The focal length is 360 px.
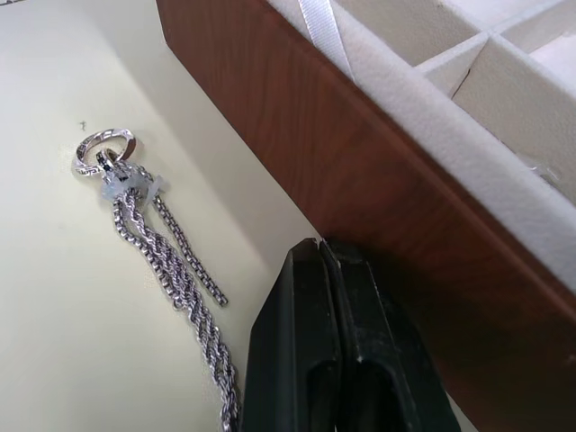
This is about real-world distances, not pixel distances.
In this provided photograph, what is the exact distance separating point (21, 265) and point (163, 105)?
6.7 centimetres

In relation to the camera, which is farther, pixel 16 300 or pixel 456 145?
pixel 16 300

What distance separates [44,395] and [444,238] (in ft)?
0.300

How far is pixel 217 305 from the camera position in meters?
0.094

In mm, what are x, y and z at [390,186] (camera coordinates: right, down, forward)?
(20, -5, 69)

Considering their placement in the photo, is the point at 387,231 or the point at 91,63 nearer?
the point at 387,231

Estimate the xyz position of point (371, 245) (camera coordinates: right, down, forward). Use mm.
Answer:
(19, 8, 82)

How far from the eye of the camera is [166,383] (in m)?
0.083

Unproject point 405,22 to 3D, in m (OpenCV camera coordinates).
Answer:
(0.040, -0.065, 0.123)

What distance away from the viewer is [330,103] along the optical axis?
72 millimetres

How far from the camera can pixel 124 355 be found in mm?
85

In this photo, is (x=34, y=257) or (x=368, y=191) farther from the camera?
(x=34, y=257)

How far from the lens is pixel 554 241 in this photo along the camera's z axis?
52mm

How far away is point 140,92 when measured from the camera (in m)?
0.130

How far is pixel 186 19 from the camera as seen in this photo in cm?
11.4

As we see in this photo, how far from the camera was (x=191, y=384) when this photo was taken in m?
0.083

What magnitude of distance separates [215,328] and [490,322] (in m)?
0.062

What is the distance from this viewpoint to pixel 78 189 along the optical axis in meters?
0.106

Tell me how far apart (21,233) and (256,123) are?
73 millimetres

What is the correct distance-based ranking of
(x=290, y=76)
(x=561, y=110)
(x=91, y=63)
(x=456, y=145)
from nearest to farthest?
(x=456, y=145) < (x=290, y=76) < (x=561, y=110) < (x=91, y=63)

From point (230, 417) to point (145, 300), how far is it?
1.40 inches

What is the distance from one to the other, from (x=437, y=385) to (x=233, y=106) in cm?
9.4

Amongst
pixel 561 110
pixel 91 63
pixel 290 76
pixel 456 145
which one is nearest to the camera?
pixel 456 145
